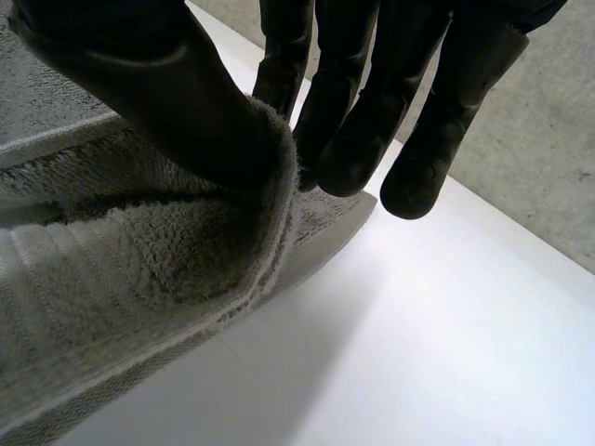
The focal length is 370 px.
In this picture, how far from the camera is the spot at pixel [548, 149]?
The camera's distance to the spot at pixel [548, 149] comes out to 52.9 centimetres.

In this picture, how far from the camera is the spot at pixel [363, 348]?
The camera's distance to the spot at pixel [363, 348] comes out to 26.2 centimetres.

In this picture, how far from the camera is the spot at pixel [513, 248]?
The camera's distance to the spot at pixel [513, 248] comes out to 48.1 centimetres.

